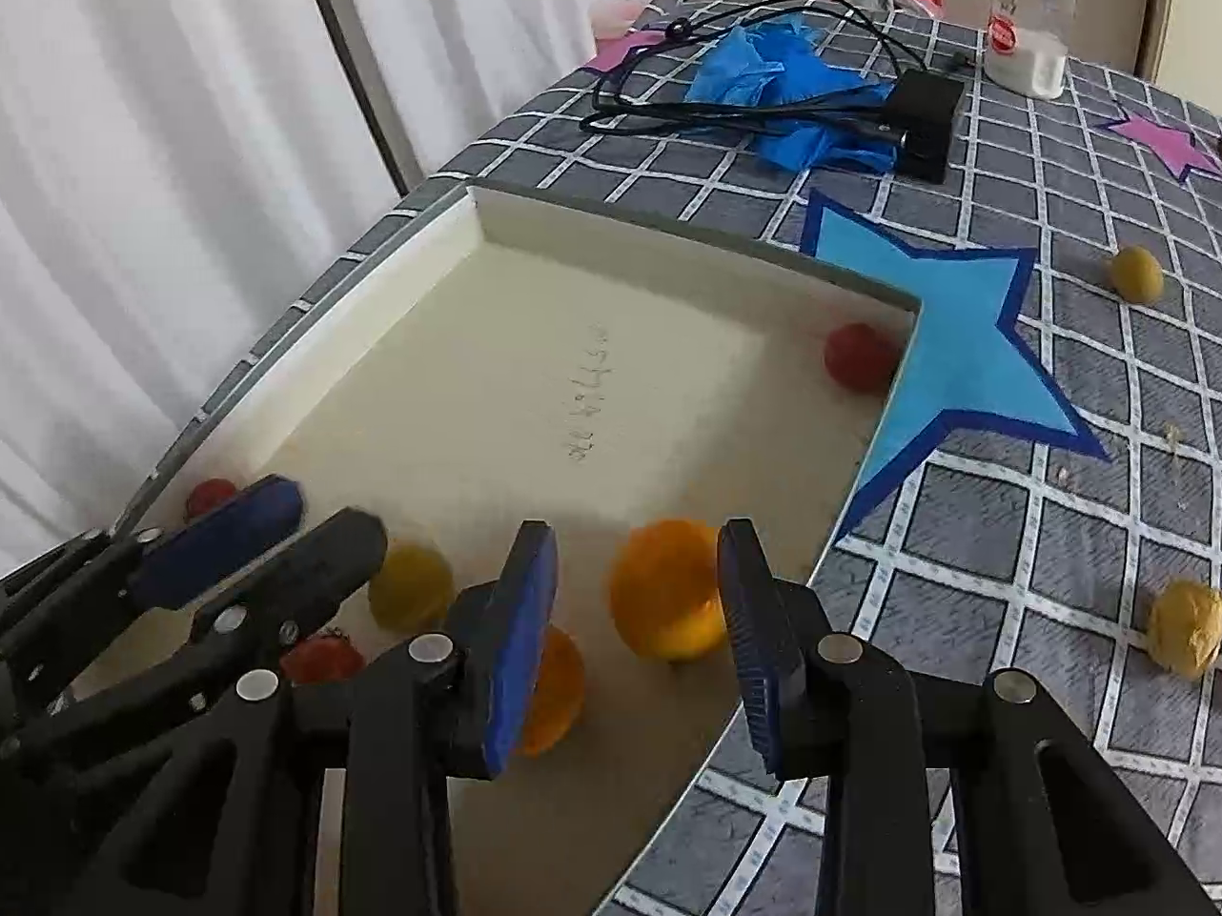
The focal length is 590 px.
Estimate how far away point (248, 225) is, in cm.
50.5
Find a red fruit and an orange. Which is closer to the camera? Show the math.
Red fruit: pixel (860, 355), depth ≈ 18.3 cm
Orange: pixel (666, 601), depth ≈ 12.5 cm
Compare the depths: 12.5 < 18.3
Closer: orange
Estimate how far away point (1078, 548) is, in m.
0.14
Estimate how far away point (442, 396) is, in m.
0.22
